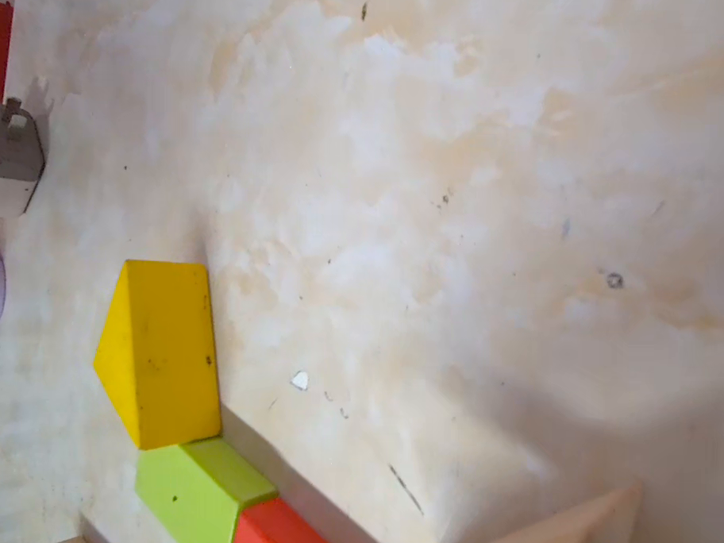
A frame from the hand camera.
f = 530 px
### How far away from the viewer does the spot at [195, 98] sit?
~21.6 cm

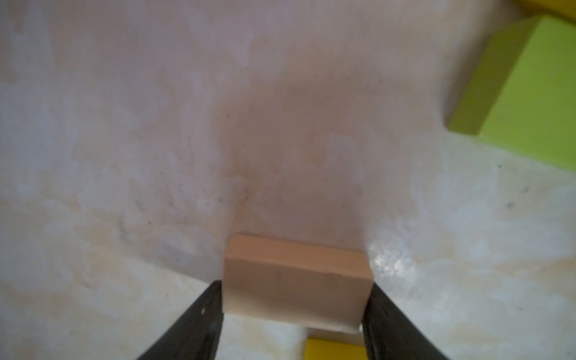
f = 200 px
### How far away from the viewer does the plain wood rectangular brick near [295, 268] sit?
~7.8 cm

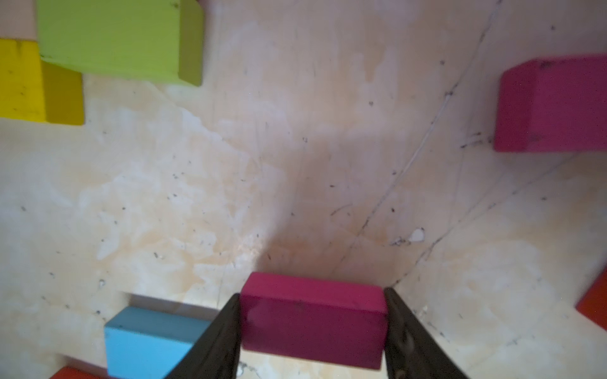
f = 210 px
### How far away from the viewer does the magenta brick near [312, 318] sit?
~8.4 cm

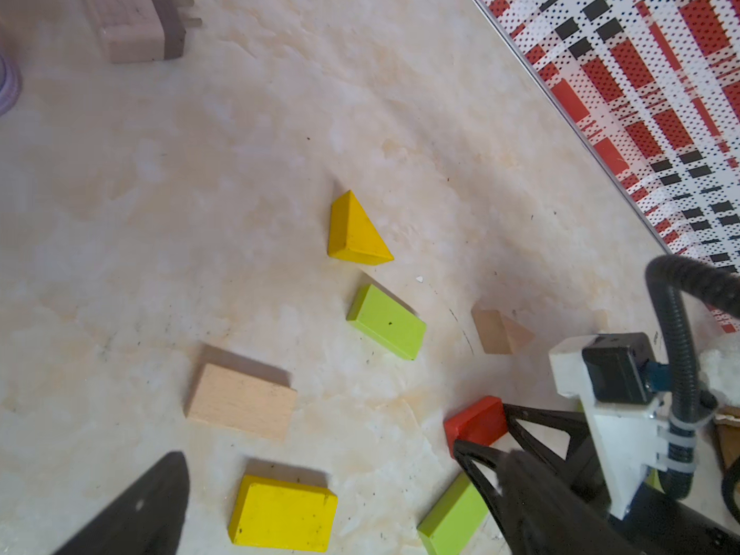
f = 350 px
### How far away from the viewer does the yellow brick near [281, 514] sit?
~20.7 cm

